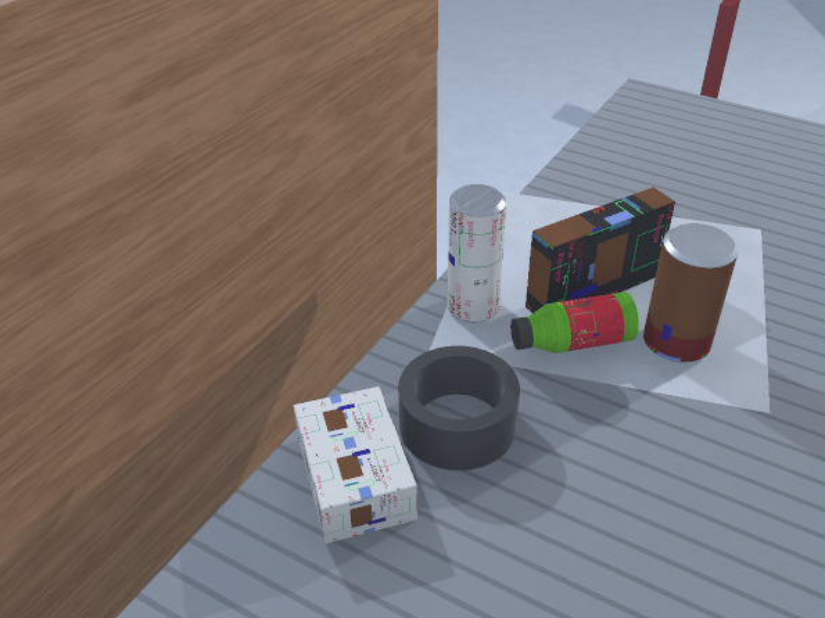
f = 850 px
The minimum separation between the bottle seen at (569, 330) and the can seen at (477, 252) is 0.036 m.
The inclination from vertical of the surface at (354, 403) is 90°.
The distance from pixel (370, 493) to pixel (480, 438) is 0.105 m.
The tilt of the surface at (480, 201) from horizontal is 0°.
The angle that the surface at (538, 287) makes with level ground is 90°.
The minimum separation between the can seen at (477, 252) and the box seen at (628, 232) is 0.027 m.
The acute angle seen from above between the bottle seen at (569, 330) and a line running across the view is 12°.
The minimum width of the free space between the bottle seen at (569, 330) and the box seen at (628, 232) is 0.009 m.
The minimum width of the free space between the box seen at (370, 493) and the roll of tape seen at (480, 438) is 0.012 m.
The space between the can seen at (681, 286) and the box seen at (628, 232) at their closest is 0.057 m.
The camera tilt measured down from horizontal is 39°.
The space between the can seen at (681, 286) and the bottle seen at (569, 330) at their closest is 0.012 m.
